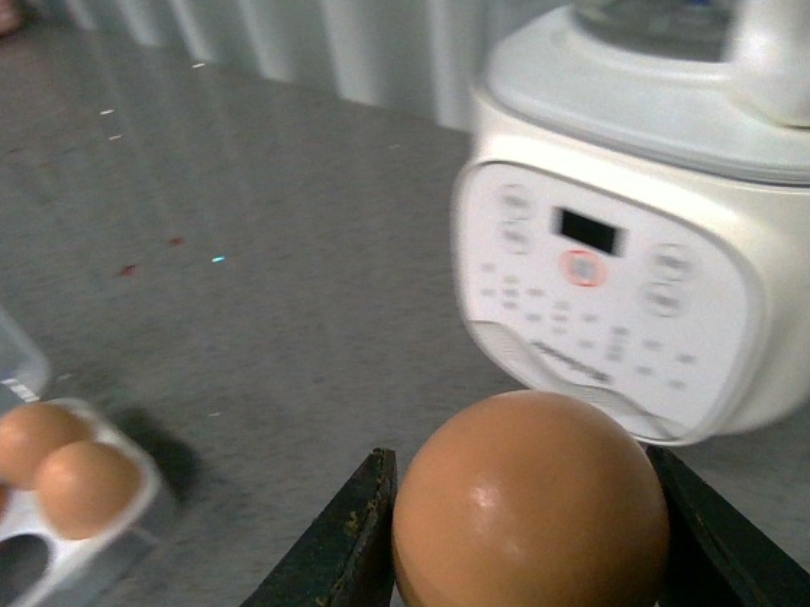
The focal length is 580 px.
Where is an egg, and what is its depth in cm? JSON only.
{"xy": [532, 516], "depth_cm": 7.5}
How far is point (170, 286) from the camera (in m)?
0.453
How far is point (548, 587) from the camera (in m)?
0.072
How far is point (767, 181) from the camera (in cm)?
19.1
